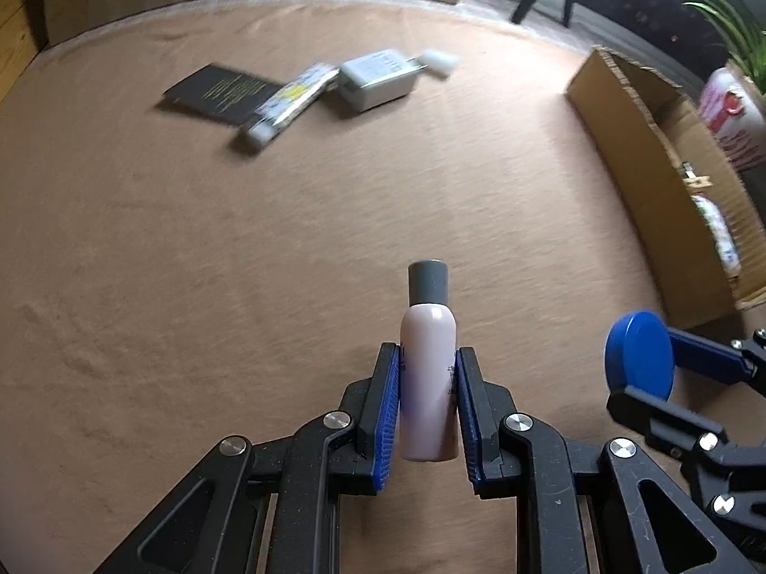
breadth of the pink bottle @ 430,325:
18 mm
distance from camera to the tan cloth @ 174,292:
131 mm
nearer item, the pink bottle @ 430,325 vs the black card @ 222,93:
the pink bottle
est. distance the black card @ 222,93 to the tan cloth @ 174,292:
139 mm
